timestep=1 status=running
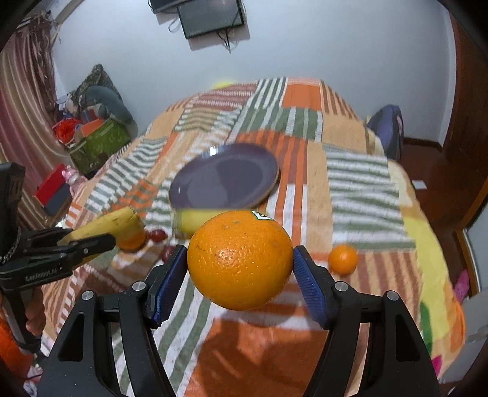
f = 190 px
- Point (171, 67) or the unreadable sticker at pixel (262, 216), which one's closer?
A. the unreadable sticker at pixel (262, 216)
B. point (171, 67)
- A
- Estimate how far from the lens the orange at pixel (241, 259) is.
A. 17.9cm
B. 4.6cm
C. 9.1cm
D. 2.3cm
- C
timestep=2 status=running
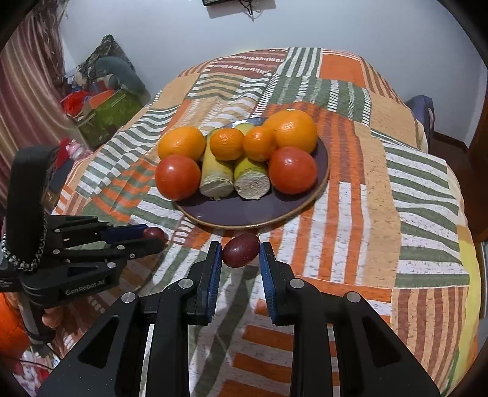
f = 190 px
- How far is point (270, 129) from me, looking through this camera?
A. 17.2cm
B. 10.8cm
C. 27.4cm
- A
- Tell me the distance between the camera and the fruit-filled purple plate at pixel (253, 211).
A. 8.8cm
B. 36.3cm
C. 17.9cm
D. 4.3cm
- C
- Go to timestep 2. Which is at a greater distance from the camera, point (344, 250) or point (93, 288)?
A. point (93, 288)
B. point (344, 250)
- B
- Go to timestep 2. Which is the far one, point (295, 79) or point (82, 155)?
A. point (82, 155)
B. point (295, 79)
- A
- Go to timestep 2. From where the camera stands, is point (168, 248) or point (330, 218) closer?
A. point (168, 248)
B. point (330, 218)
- B
